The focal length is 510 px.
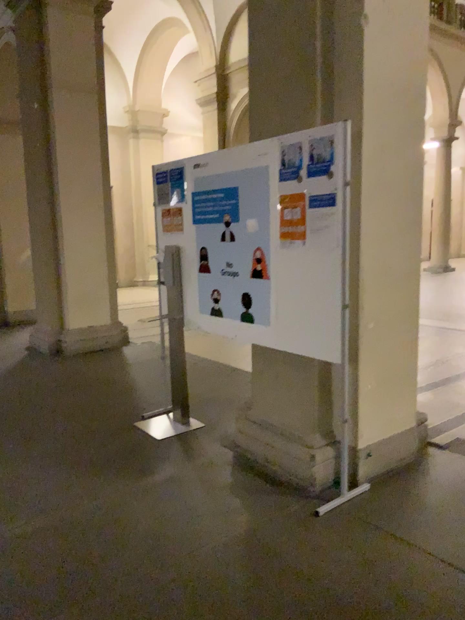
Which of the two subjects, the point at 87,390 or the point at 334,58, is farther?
the point at 87,390

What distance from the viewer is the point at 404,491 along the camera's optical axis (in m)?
2.81

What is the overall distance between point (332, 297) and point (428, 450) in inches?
54.0

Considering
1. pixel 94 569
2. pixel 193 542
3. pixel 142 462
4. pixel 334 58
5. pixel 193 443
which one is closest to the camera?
pixel 94 569

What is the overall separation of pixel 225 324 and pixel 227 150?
1109 millimetres

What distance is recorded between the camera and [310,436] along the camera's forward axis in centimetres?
290

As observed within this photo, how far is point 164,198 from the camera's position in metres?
3.74

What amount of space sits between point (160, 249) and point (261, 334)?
1.17 meters

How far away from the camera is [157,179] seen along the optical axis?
378 cm

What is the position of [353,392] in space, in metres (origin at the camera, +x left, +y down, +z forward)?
(-0.68, 0.49, 2.85)

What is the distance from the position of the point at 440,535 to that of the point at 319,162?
1.89 metres

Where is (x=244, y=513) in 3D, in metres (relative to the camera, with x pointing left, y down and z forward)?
(-0.07, 1.07, 2.62)

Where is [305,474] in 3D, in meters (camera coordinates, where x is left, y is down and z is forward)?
(-0.41, 0.95, 2.84)

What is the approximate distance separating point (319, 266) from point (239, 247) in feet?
2.17

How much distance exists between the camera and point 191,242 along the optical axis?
358 cm

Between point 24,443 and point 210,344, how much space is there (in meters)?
1.89

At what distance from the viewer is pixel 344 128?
8.58 ft

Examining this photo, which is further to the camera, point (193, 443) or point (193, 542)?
point (193, 443)

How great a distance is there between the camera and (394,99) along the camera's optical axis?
109 inches

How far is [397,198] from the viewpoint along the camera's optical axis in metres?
2.83

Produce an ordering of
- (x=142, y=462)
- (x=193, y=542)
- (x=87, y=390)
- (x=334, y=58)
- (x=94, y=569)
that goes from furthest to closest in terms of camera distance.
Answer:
1. (x=87, y=390)
2. (x=142, y=462)
3. (x=334, y=58)
4. (x=193, y=542)
5. (x=94, y=569)

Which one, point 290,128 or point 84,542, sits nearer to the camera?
point 84,542

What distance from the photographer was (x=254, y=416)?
3.27m
